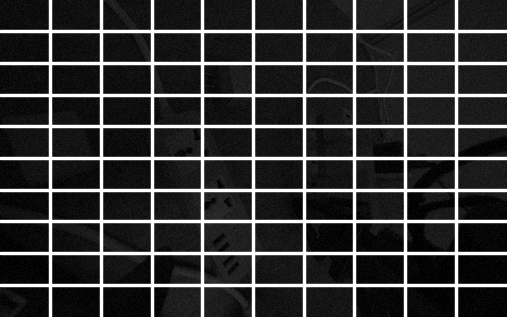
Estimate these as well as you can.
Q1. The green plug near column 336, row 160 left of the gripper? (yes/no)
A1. No.

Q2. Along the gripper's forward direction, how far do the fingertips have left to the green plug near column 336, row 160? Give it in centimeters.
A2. About 15.9 centimetres.

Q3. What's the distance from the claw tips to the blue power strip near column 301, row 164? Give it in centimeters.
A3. About 19.1 centimetres.

